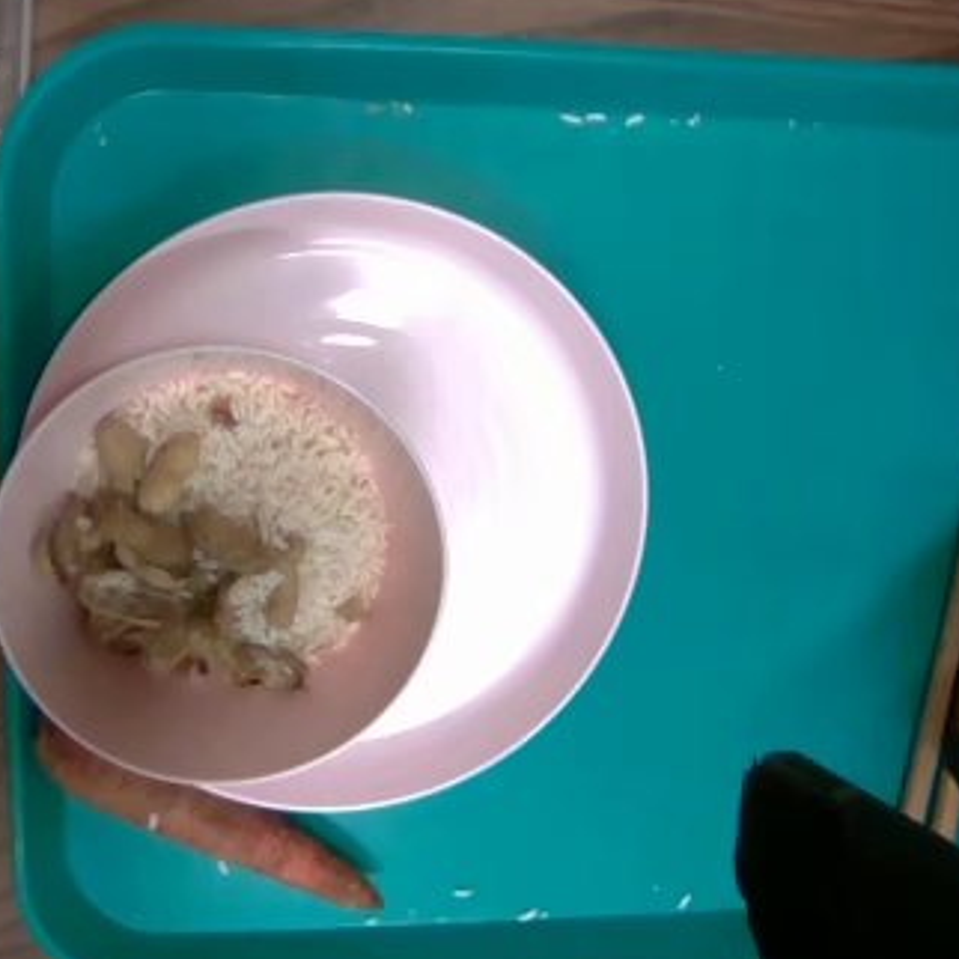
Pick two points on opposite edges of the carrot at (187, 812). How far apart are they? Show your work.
Actual span ≈ 12.0 cm
Endpoints: (36, 751), (377, 890)
Span in pixels = √((377 − 36)² + (890 − 751)²) = 368 px
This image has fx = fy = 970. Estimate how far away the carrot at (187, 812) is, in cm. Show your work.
Depth = focal length × actual span / span in pixels = 970 × 12.0 / 368 = 31.6 cm
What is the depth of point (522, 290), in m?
0.28
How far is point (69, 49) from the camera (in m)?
0.27
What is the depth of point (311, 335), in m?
0.29
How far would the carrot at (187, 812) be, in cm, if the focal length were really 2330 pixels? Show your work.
Depth = focal length × actual span / span in pixels = 2330 × 12.0 / 368 = 76.0 cm
